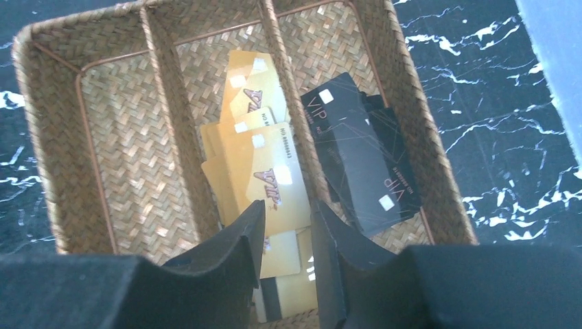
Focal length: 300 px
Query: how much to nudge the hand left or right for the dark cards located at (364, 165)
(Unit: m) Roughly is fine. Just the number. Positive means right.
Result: 0.07
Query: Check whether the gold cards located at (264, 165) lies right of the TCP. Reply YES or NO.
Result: NO
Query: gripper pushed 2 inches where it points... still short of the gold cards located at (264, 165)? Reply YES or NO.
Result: YES
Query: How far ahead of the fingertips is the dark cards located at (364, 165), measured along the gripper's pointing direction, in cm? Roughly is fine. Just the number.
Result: 7
